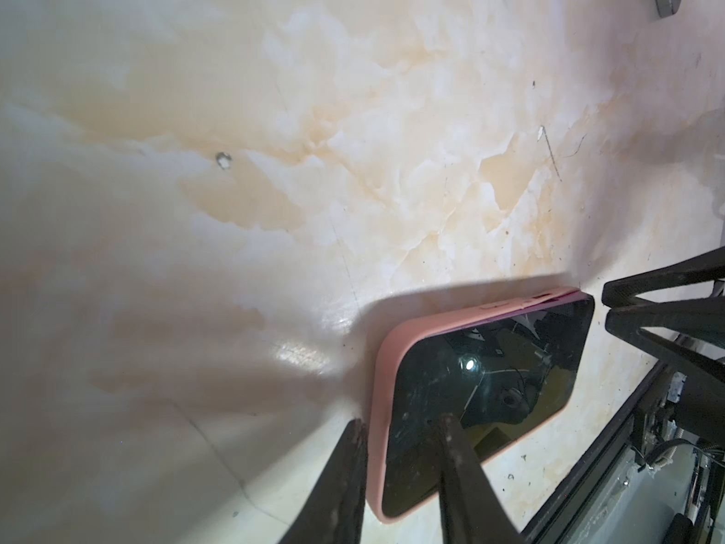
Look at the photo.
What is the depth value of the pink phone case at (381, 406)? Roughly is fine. It's about 105 mm away.
